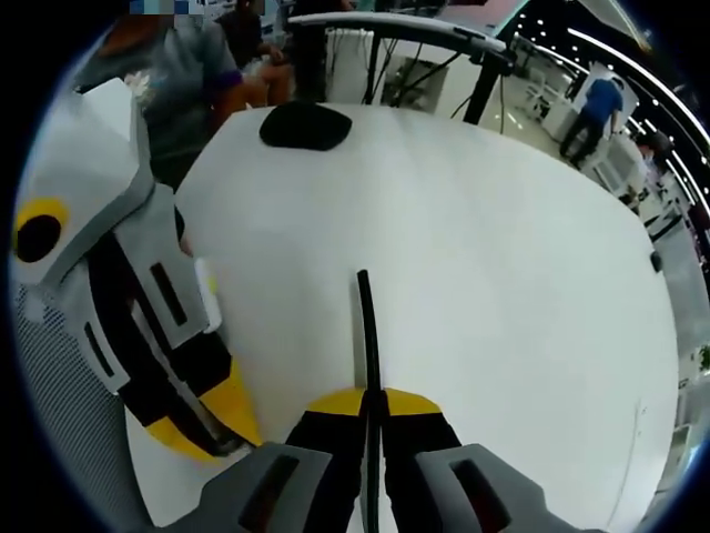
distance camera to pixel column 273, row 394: 0.117 meters
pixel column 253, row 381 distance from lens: 0.118 meters
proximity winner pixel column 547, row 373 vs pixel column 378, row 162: pixel column 547, row 373
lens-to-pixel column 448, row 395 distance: 0.126 meters
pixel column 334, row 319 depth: 0.141 meters
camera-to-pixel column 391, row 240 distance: 0.170 meters
